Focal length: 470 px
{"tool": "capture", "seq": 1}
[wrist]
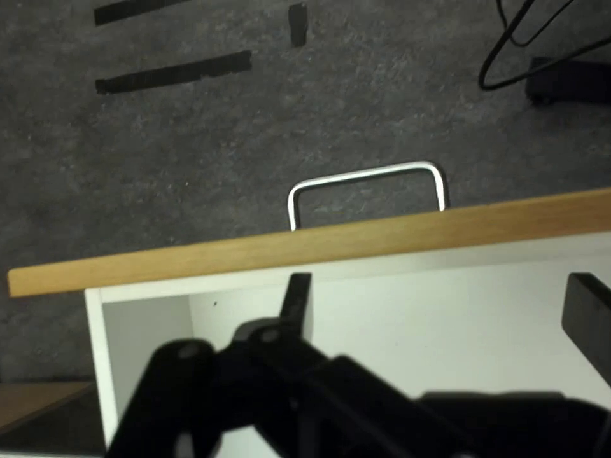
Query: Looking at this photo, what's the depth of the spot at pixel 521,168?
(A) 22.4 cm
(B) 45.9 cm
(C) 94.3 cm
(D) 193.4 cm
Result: (C)
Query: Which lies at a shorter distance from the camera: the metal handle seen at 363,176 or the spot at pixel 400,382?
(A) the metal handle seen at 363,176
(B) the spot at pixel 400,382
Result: (B)
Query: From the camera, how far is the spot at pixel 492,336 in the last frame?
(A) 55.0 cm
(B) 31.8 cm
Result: (B)
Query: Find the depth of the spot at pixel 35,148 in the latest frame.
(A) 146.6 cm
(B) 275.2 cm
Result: (A)
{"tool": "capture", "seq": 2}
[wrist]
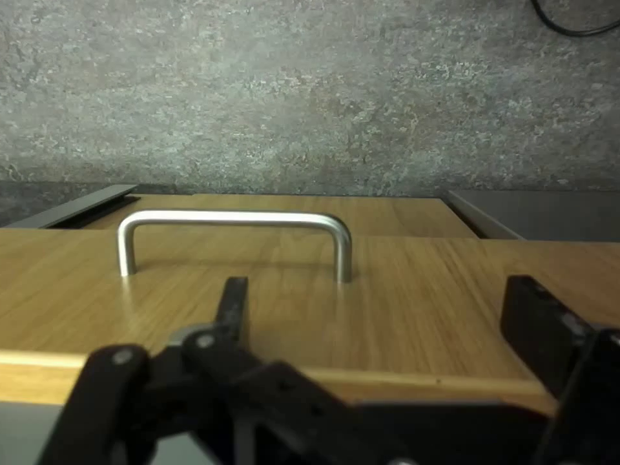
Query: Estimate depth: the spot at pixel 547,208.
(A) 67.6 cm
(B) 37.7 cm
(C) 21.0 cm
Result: (A)
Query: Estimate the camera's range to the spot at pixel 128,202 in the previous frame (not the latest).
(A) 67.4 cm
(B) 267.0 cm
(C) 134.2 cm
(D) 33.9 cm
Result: (C)
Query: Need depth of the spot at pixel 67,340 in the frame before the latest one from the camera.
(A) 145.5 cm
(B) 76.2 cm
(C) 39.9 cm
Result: (A)
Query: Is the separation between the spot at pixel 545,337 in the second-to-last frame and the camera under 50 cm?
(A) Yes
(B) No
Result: (A)
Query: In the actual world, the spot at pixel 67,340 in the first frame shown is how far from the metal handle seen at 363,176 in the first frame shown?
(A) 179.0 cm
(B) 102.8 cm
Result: (B)
